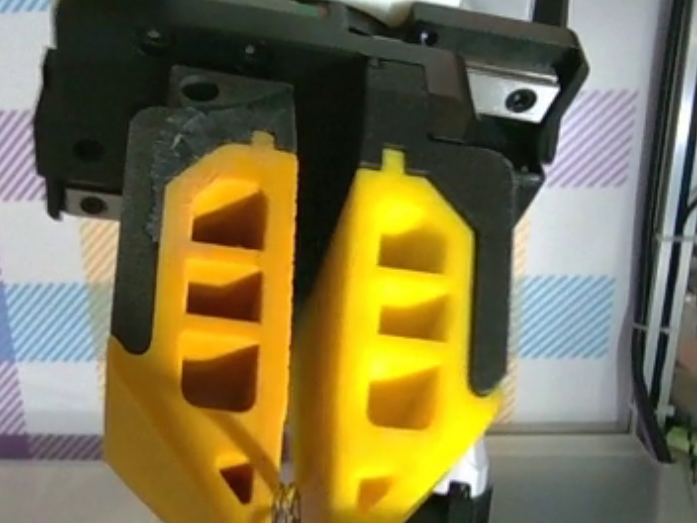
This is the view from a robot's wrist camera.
<question>Please compare the point at [16, 187] and the point at [68, 52] and say which is nearer to the camera.
A: the point at [16, 187]
B: the point at [68, 52]</question>
<answer>B</answer>
<question>Please compare the point at [678, 456] and the point at [86, 0] and say which is nearer to the camera.
A: the point at [678, 456]
B: the point at [86, 0]</question>
<answer>B</answer>
<question>Please compare the point at [555, 466] and the point at [472, 24] and say which is nearer to the camera.
A: the point at [555, 466]
B: the point at [472, 24]</question>
<answer>B</answer>
<question>What's the distance between the point at [678, 456] and the point at [86, 0]?
A: 765 mm
B: 1151 mm</question>
<answer>A</answer>
<question>i need the depth for the point at [395, 349]
A: 69 mm
B: 113 mm</question>
<answer>B</answer>
<question>Give the 3D distance separating the point at [395, 349] and the point at [472, 24].
A: 41 mm
B: 67 mm
C: 15 mm
D: 25 mm</question>
<answer>B</answer>
